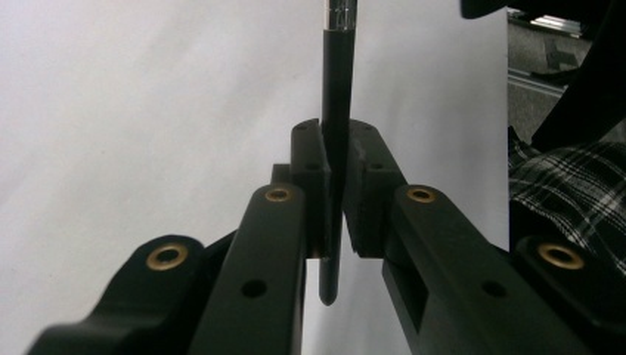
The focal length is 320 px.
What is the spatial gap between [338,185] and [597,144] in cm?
28.0

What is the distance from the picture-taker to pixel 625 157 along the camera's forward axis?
0.811 ft

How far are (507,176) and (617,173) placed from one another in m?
0.104

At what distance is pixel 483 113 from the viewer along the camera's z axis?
0.232 metres

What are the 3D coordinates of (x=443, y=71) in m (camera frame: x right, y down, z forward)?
(0.102, -0.083, 0.250)

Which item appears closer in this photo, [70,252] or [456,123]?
[70,252]

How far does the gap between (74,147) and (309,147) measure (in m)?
0.171

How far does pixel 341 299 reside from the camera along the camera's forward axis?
160mm

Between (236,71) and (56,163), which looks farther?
(236,71)

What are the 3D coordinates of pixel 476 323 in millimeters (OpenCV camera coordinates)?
(24, 21, 47)

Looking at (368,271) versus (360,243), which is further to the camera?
(368,271)

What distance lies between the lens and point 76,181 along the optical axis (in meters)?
0.181

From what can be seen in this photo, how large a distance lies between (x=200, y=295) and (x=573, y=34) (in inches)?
65.50

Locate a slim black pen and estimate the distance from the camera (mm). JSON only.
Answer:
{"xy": [337, 139], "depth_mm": 100}

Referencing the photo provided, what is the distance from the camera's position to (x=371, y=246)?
3.60 inches

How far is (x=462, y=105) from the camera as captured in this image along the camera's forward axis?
234mm

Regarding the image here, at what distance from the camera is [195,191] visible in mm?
183

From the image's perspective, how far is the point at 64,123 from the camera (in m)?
0.199
